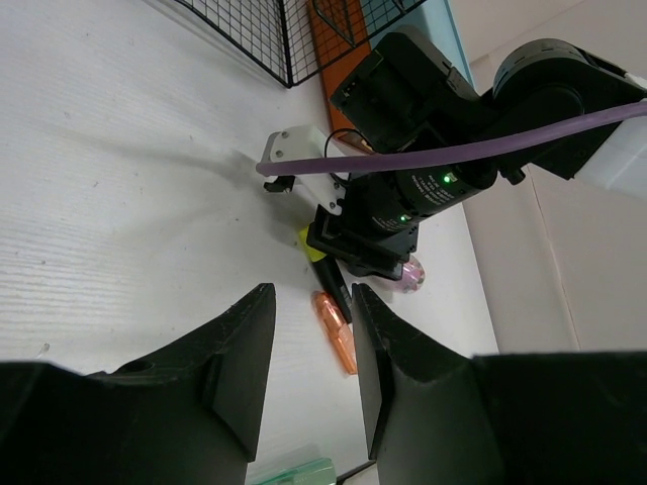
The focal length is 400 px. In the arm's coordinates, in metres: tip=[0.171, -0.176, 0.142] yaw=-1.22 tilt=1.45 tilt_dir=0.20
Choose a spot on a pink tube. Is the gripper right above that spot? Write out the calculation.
Pink tube: pixel (501, 146)
Going straight down, the gripper lands at: (130, 350)
Gap right in the picture ≈ 0.084 m
Gap up in the picture ≈ 0.094 m
Picture right, in the arm's axes = (cos(yaw), sin(yaw)) = (cos(-1.22), sin(-1.22)) = (0.344, -0.939)
Picture up, in the arm's axes = (-sin(yaw), cos(yaw)) = (0.939, 0.344)
Move = gap right × picture right + gap up × picture up = 0.084 × (0.344, -0.939) + 0.094 × (0.939, 0.344) = (0.117, -0.047) m
Goal = tip + move = (0.171, -0.176) + (0.117, -0.047) = (0.288, -0.223) m
Length of the move = √(0.117² + (-0.047)²) = 0.126 m
Lined up (within 0.02 m)? 0.126 ≥ 0.02, so no
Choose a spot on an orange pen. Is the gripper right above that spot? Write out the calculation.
Orange pen: pixel (329, 313)
Going straight down, the gripper lands at: (130, 350)
Gap right in the picture ≈ 0.171 m
Gap up in the picture ≈ 0.064 m
Picture right, in the arm's axes = (cos(yaw), sin(yaw)) = (cos(-1.22), sin(-1.22)) = (0.344, -0.939)
Picture up, in the arm's axes = (-sin(yaw), cos(yaw)) = (0.939, 0.344)
Move = gap right × picture right + gap up × picture up = 0.171 × (0.344, -0.939) + 0.064 × (0.939, 0.344) = (0.119, -0.139) m
Goal = tip + move = (0.171, -0.176) + (0.119, -0.139) = (0.290, -0.315) m
Length of the move = √(0.119² + (-0.139)²) = 0.183 m
Lined up (within 0.02 m)? 0.183 ≥ 0.02, so no
